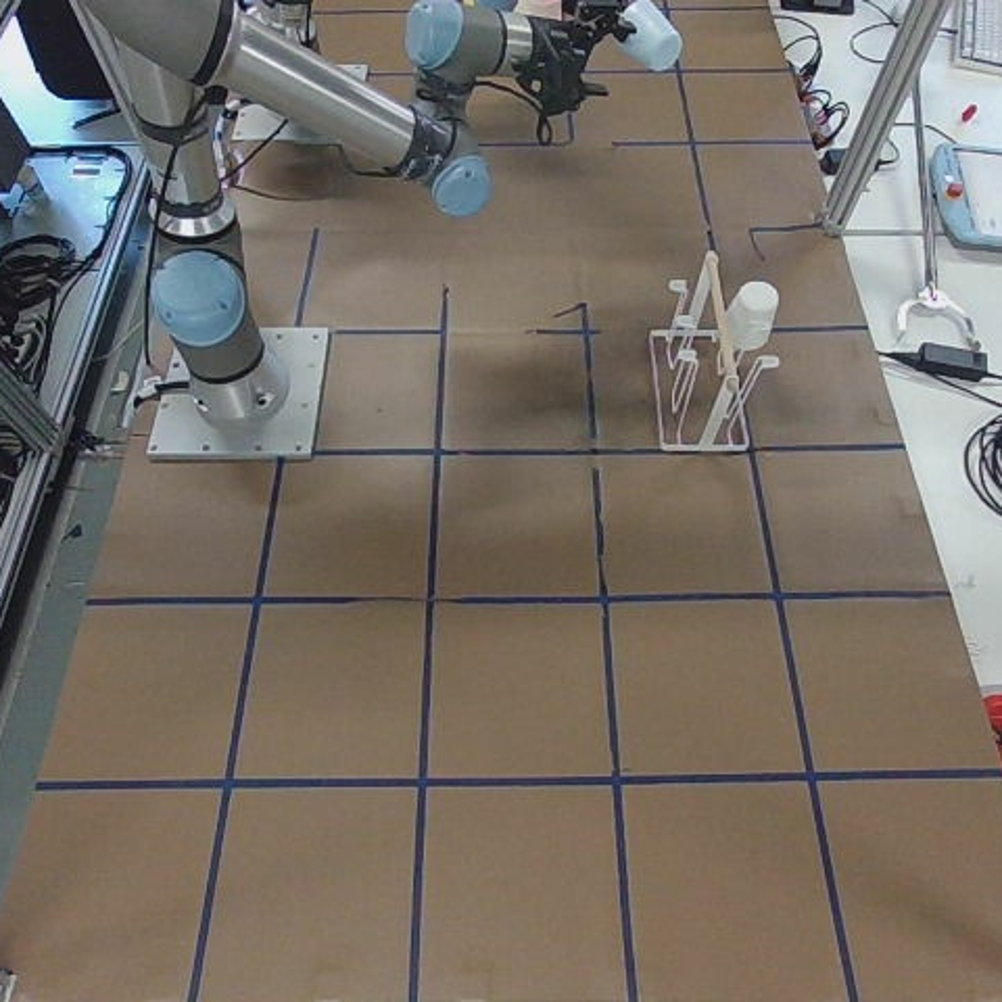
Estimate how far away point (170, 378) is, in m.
1.239
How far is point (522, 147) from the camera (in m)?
1.531
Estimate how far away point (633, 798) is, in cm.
93.3
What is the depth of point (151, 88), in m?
0.901
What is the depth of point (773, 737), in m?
0.966
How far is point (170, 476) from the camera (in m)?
1.162
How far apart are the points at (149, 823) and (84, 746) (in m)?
0.136
